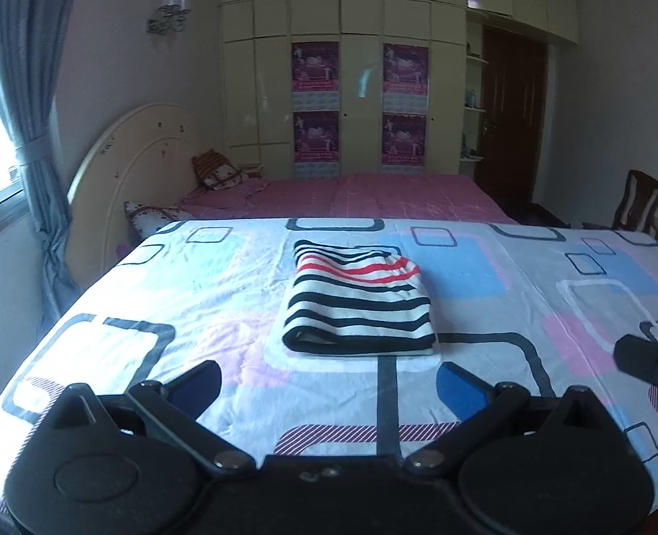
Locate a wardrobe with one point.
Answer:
<361, 81>
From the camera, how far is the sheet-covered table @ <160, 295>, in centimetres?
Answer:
I'd say 61.3 centimeters.
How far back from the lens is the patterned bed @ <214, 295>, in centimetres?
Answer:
Approximately 61.6 centimeters.
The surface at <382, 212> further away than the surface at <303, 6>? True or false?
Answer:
false
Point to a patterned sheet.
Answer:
<539, 295>
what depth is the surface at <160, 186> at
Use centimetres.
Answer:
Roughly 164.2 centimeters from the viewpoint.
